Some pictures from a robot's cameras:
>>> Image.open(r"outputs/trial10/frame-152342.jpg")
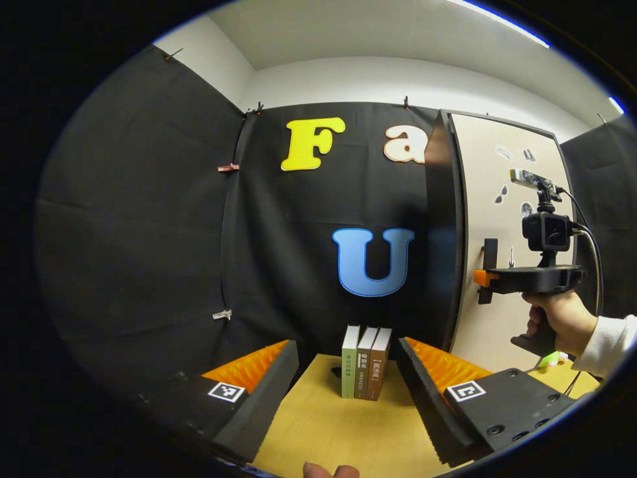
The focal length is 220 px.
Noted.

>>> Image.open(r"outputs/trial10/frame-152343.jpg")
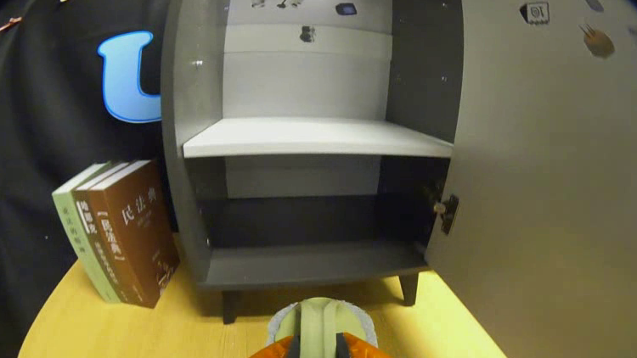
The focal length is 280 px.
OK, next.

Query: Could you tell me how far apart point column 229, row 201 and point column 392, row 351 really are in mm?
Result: Estimated: 473 mm.
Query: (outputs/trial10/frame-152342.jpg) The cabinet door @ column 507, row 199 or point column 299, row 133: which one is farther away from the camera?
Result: It would be point column 299, row 133.
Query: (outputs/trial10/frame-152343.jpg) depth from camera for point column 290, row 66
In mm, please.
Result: Somewhere near 528 mm.
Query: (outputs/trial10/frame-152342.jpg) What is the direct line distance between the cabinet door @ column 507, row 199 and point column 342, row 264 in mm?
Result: ~662 mm
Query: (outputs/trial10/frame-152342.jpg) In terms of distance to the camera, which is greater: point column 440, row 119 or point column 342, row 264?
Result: point column 342, row 264
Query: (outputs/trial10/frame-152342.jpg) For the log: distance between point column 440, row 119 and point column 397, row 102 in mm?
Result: Estimated: 618 mm.
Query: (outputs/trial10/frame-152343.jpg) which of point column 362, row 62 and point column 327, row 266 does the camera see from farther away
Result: The farther one is point column 362, row 62.
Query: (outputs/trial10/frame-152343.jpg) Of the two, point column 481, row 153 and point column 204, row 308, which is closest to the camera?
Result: Point column 481, row 153 is in front.
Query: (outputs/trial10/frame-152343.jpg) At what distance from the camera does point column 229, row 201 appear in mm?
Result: Around 574 mm.
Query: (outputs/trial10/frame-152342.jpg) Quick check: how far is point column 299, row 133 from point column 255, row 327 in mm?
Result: Close to 1026 mm.
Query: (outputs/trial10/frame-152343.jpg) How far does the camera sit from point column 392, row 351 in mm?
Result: Around 337 mm.
